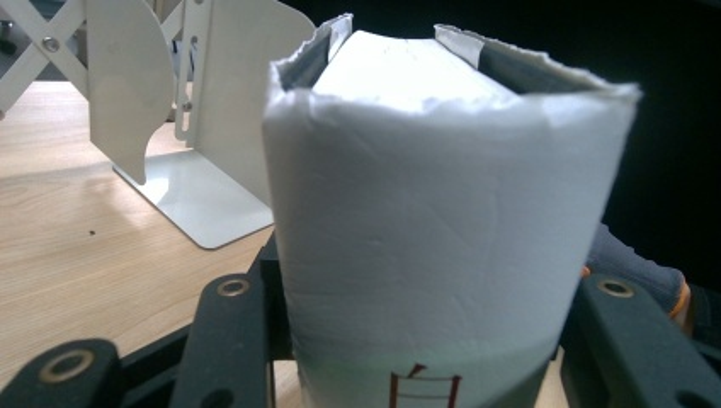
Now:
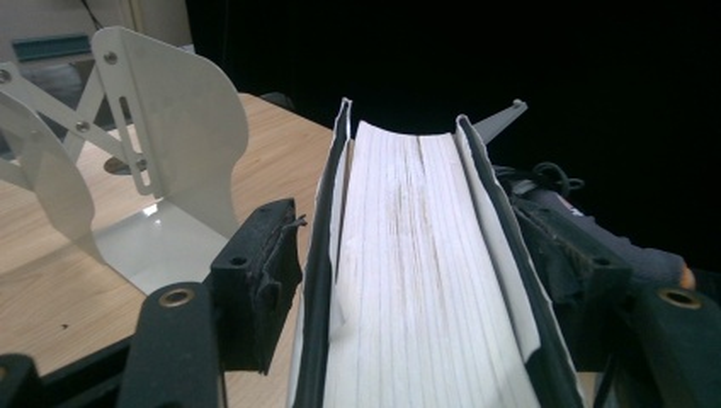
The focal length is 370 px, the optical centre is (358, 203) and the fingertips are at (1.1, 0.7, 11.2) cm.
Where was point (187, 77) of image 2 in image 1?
[263, 26]
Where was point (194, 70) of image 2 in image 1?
[274, 20]
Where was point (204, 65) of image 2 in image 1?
[292, 16]
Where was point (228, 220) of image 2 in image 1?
[259, 180]
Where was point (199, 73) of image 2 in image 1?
[278, 25]
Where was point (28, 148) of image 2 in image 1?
[99, 57]
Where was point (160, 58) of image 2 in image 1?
[245, 3]
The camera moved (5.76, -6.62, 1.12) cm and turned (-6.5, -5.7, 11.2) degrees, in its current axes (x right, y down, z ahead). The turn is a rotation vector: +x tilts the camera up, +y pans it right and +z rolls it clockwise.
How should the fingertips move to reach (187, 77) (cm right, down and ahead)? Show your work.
In image 1: (263, 26)
Lens distortion: small
Corrected for the turn = (263, 26) rotated by (6.5, 5.7, -11.2) degrees = (259, -3)
Disparity in y = -3 - 77 = -80 px
Pixels from centre = -3 - 203 = -206 px
Depth = (focal length · move down - pixels from centre · move ahead) / disparity = (370 · (-6.62) - (-206) · 1.12) / (-80) = (-2449.4 - (-230.72)) / (-80) = -2218.68 / (-80) = 27.7 cm
Right of the camera ≈ -13.0 cm
Down from the camera ≈ -9.6 cm
From the fingertips = (right, down, depth) - fingertips = (-13.0, -9.6, 27.7) - (1.1, 0.7, 11.2) = (-14.1, -10.3, 16.5) cm
Would closing now pinch that exact spot? no
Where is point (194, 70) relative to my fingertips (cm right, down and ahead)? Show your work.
In image 1: (274, 20)
Lens distortion: small
Corrected for the turn = (274, 20) rotated by (6.5, 5.7, -11.2) degrees = (269, -13)
Disparity in y = -13 - 70 = -83 px
Pixels from centre = -13 - 203 = -216 px
Depth = (focal length · move down - pixels from centre · move ahead) / disparity = (370 · (-6.62) - (-216) · 1.12) / (-83) = (-2449.4 - (-241.92)) / (-83) = -2207.48 / (-83) = 26.6 cm
Right of the camera ≈ -11.9 cm
Down from the camera ≈ -9.7 cm
From the fingertips = (right, down, depth) - fingertips = (-11.9, -9.7, 26.6) - (1.1, 0.7, 11.2) = (-13.0, -10.4, 15.4) cm
Would closing now pinch that exact spot? no
